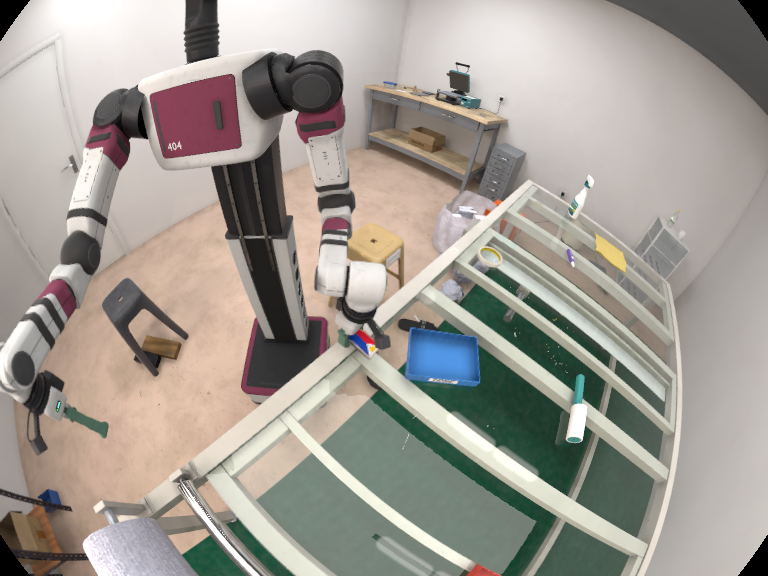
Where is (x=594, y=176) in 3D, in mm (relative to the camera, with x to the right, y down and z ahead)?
(2226, -1179, 2142)

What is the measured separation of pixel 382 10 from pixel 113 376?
13.978ft

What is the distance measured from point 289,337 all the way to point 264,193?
0.737 meters

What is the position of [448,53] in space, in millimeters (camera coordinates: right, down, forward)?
(766, -2784, 2366)

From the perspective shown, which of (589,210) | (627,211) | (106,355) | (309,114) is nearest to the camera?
(309,114)

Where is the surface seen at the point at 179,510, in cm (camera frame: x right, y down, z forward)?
(-99.7, 108.5, 75.2)

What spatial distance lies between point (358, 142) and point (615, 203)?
324.6 centimetres

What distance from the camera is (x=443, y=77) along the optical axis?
2618 mm

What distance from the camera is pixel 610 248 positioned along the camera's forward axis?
1.184 meters

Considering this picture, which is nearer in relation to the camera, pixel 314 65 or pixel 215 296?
pixel 314 65

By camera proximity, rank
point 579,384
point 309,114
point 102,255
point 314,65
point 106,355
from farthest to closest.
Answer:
point 102,255 > point 106,355 > point 579,384 > point 309,114 > point 314,65

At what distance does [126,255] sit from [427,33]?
13.390 ft

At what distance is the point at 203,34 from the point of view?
0.239 metres

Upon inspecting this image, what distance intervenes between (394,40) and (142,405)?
4340 millimetres

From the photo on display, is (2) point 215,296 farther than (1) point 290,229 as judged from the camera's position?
Yes

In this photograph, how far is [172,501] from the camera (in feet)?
1.119

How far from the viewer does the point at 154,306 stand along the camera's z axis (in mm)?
1113

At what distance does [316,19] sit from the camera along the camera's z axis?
5.553ft

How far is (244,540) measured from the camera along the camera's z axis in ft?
2.476

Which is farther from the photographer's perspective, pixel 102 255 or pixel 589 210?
pixel 589 210

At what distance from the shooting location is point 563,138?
2.166 metres

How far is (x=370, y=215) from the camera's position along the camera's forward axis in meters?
2.346

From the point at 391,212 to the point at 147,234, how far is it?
7.610 feet
